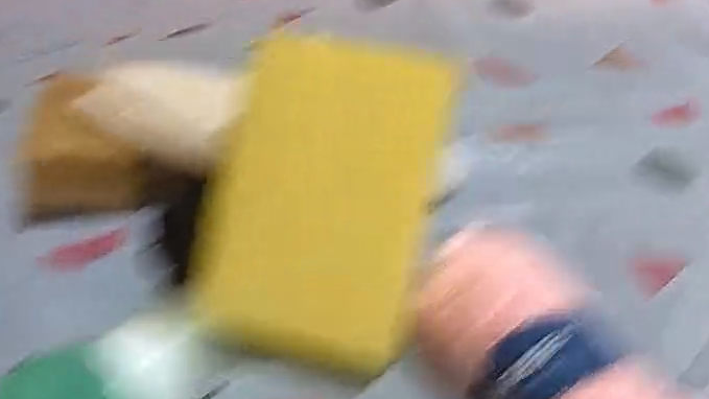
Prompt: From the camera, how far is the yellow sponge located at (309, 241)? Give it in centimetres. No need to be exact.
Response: roughly 20 cm

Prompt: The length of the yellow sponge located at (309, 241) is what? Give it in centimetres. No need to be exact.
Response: roughly 11 cm

